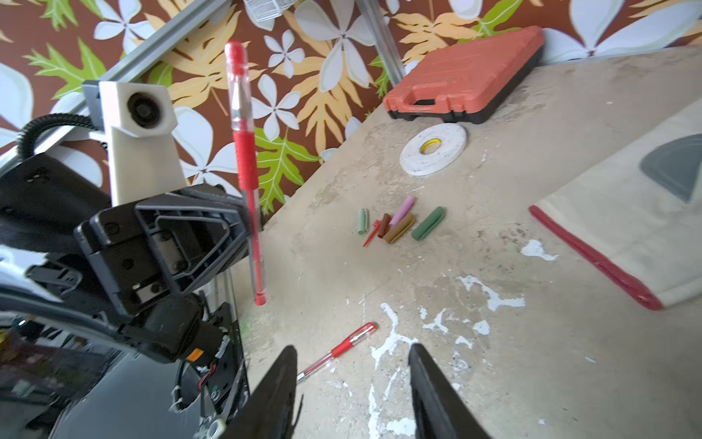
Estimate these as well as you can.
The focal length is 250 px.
Say which is more distant from the camera: the spot at pixel <482, 82> or the spot at pixel <189, 158>.

The spot at pixel <189, 158>.

If you stretched a string from the spot at pixel <460, 338> straight to the spot at pixel <482, 82>, how long would it be?

37.2cm.

Can you tell if the spot at pixel <79, 364> is more than 38cm away from the camera?

Yep.

Given the spot at pixel <460, 338> and the spot at pixel <535, 125>, return the one farther from the camera.

The spot at pixel <535, 125>.

Has the spot at pixel <552, 29> got more than 78cm of space between it and the camera?

Nope.

The spot at pixel <528, 34> — depth?

41.7cm.

